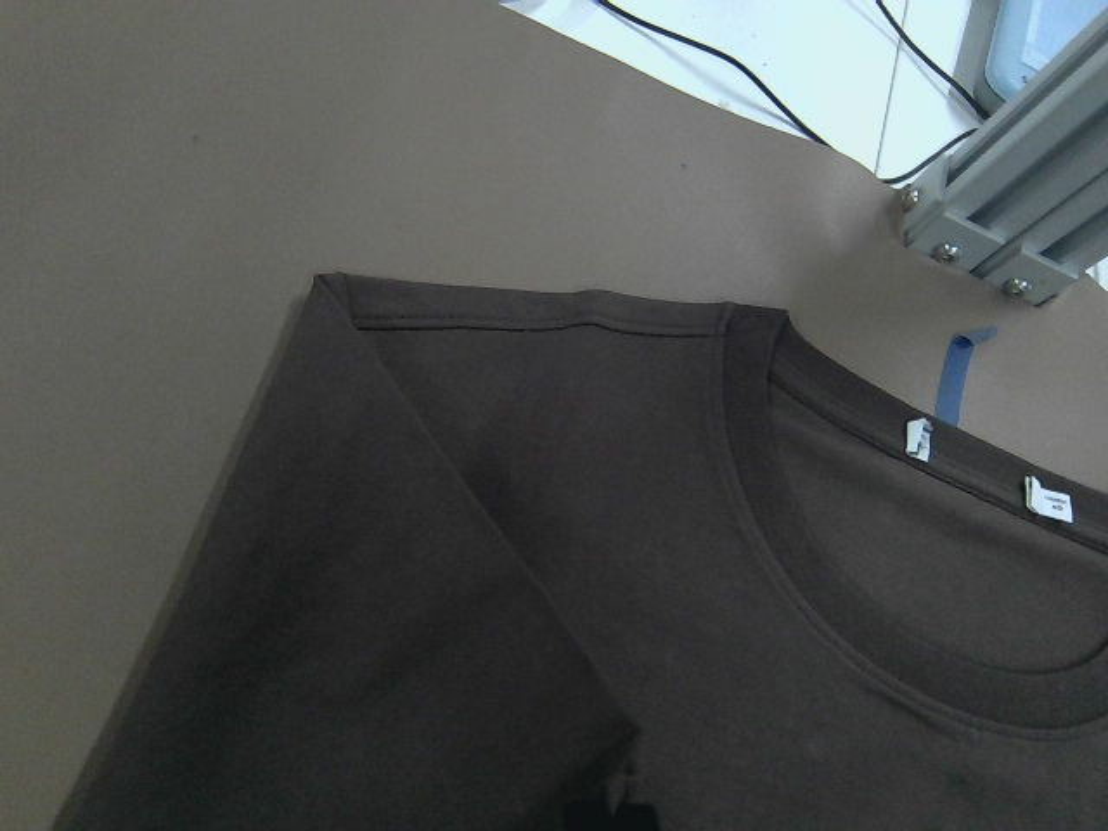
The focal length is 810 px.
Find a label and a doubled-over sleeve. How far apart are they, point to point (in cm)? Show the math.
Label: pixel (1048, 502), depth: about 29.2 cm
Doubled-over sleeve: pixel (364, 665), depth: about 21.4 cm
Difference in the image plane: about 23.3 cm
Depth difference = 29.2 - 21.4 = 7.8 cm
Distance = sqrt(difference in the image plane^2 + depth difference^2) = sqrt(23.3^2 + 7.8^2) = 24.6 cm
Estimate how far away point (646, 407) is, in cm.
26.7
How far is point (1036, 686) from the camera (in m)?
0.264
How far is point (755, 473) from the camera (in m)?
0.268
